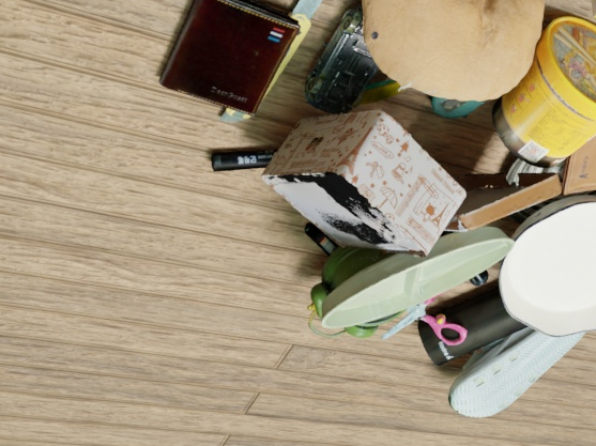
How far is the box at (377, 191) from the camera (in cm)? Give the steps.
Edge pixels: (297, 124), (434, 246)
Real size ≈ 18.5 cm
Size in the image = √((434 − 297)² + (246 − 124)²) = 183 px
Focal length ≈ 980 px
Distance from the camera = focal length × real size / size in the image = 980 × 18.5 / 183 = 99.1 cm
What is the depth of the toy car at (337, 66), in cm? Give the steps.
Edge pixels: (361, 10), (306, 101)
Real size ≈ 10.2 cm
Size in the image = √((361 − 306)² + (101 − 10)²) = 106 px
Distance from the camera = focal length × real size / size in the image = 980 × 10.2 / 106 = 94.3 cm
